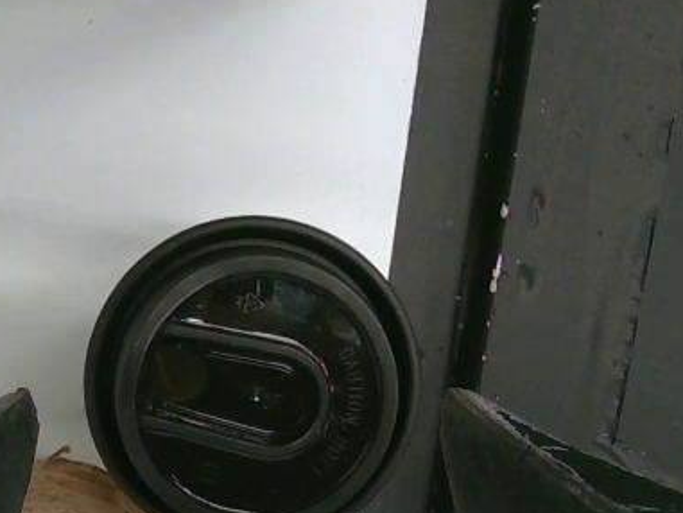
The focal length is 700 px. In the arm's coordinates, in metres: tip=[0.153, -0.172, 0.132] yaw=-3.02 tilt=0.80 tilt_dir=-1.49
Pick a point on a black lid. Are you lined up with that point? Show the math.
Black lid: pixel (251, 363)
Going straight down, the gripper lands at: (233, 391)
Offset right in the picture ≈ 0.005 m
Offset up in the picture ≈ 0.007 m
Picture right, in the arm's axes = (cos(yaw), sin(yaw)) = (cos(-3.02), sin(-3.02)) = (-0.993, -0.121)
Picture up, in the arm's axes = (-sin(yaw), cos(yaw)) = (0.121, -0.993)
Move = offset right * picture right + offset up * picture up = 0.005 * (-0.993, -0.121) + 0.007 * (0.121, -0.993) = (-0.004, -0.008) m
New position = tip + move = (0.153, -0.172) + (-0.004, -0.008) = (0.149, -0.180) m
Length of the move = sqrt((-0.004)^2 + (-0.008)^2) = 0.009 m
Lined up (within 0.02 m)? 0.009 < 0.02, so yes
